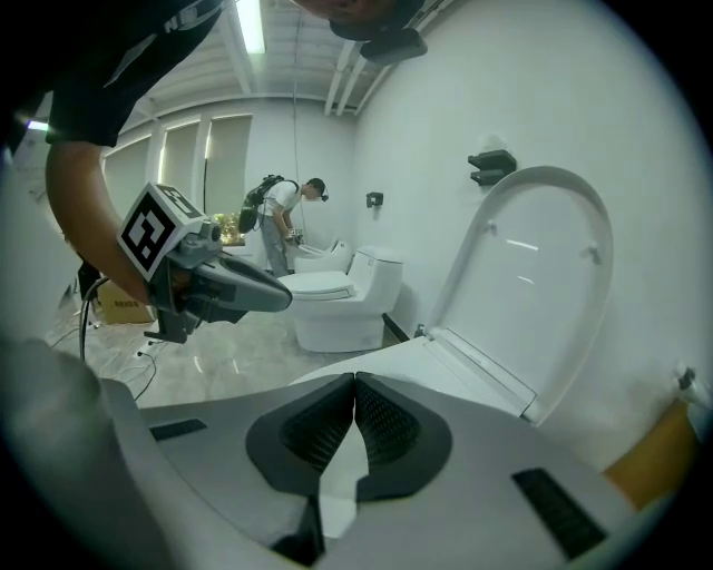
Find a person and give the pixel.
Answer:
(280, 224)

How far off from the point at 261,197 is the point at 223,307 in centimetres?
188.7

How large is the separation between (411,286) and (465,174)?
731mm

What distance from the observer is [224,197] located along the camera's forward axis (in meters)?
1.85

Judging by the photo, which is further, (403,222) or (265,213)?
(265,213)

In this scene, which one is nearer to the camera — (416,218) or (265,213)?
(416,218)

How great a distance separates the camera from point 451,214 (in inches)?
28.97

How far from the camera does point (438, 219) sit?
82.7cm

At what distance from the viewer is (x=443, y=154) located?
0.70 meters

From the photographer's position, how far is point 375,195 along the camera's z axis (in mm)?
1455

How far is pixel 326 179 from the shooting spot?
7.019 ft

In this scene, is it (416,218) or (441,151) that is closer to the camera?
(441,151)

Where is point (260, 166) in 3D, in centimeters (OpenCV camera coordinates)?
(-132.7, -165.7, 183.4)

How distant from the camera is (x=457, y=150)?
61.8cm

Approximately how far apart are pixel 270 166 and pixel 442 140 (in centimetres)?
222.0

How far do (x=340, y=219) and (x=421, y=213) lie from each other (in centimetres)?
162.9

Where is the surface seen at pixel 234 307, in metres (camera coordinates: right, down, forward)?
(-0.106, 0.019, 0.127)

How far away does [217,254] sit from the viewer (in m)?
0.15
